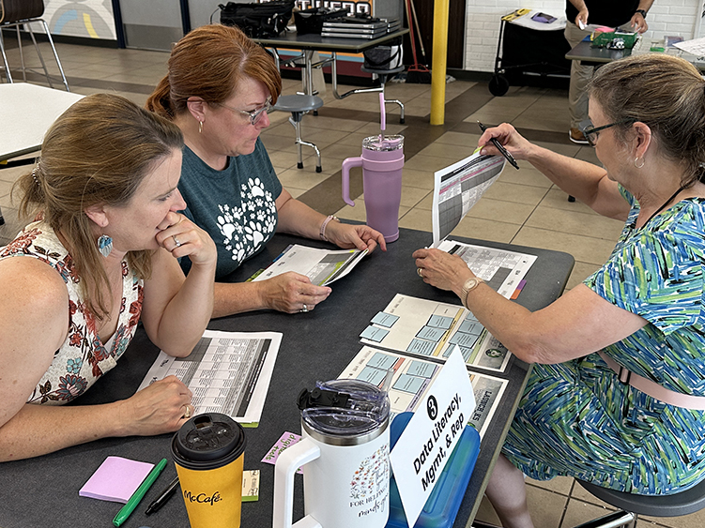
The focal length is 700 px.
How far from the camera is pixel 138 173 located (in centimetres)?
123

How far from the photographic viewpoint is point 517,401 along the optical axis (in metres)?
1.30

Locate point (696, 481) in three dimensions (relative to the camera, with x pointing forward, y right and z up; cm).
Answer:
(151, 72, -46)

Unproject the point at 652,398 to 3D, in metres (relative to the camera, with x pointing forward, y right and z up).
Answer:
(1.48, 0.62, -0.28)

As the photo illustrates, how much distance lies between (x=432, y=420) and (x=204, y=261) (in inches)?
25.0

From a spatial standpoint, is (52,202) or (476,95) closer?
(52,202)

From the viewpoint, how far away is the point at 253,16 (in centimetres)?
543

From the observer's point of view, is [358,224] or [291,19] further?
[291,19]

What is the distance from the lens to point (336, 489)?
842 millimetres

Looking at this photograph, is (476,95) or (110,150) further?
(476,95)

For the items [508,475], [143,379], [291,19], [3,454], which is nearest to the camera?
[3,454]

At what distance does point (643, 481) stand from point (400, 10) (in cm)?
657

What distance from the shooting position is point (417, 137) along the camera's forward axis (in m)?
5.71

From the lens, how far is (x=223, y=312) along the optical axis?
1.59 meters

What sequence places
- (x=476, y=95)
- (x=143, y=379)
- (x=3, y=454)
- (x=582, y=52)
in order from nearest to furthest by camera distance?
(x=3, y=454) < (x=143, y=379) < (x=582, y=52) < (x=476, y=95)

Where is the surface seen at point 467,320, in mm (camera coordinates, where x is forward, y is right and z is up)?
(1566, 253, -125)

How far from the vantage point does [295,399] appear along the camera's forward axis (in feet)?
4.17

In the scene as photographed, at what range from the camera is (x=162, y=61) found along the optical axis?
860 cm

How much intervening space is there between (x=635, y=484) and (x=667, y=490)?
65 millimetres

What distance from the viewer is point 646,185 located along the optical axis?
148cm

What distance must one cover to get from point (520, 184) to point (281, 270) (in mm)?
3275

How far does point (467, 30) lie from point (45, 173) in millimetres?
6635

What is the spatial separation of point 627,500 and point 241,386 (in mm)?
842
